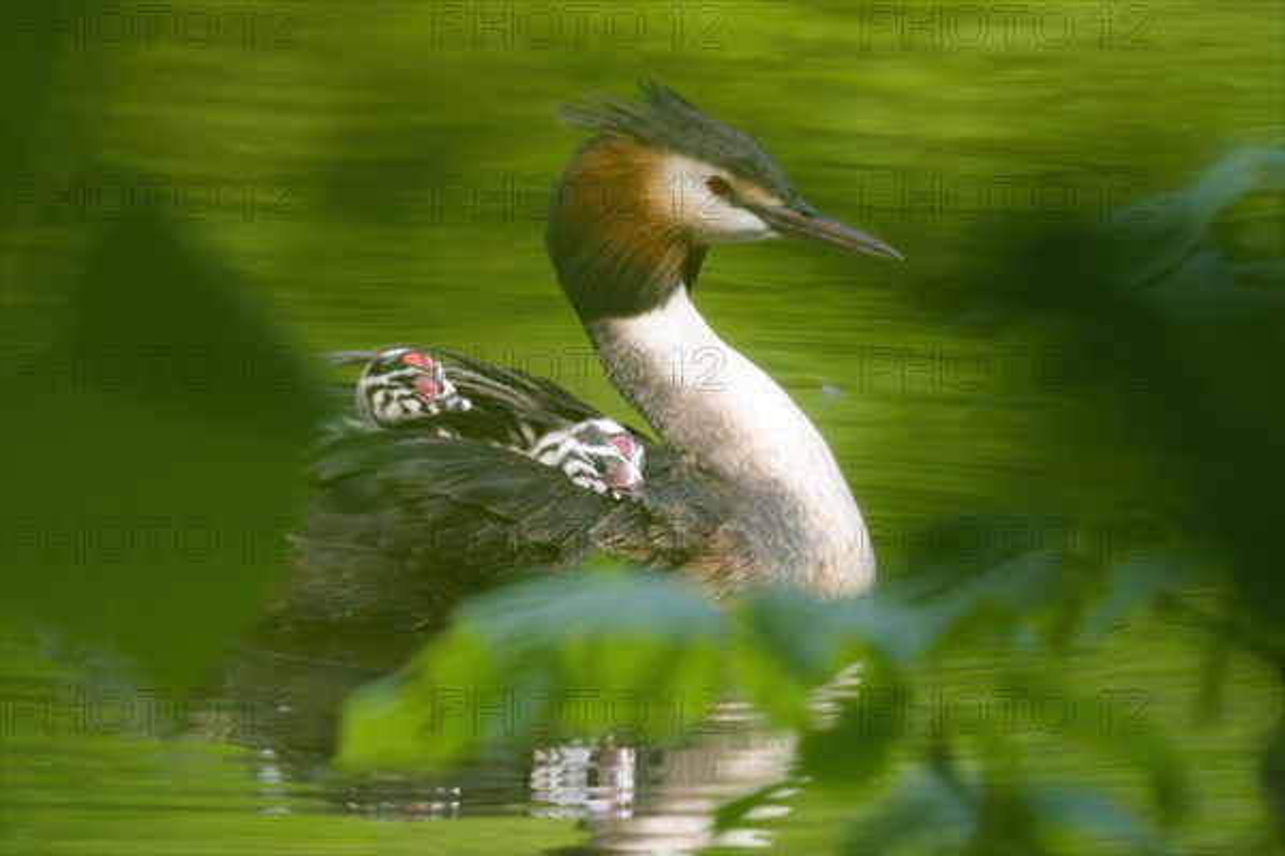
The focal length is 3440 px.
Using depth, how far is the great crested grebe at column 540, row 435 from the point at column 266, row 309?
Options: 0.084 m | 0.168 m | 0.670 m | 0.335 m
0.670 m
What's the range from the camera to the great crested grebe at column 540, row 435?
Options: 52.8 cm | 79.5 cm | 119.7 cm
119.7 cm
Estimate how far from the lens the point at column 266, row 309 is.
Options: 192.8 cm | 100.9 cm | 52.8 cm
52.8 cm
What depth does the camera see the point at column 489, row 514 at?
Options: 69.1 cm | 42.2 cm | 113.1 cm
113.1 cm
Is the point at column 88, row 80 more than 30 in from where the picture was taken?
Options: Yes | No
No
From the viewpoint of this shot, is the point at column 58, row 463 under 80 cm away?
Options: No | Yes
Yes
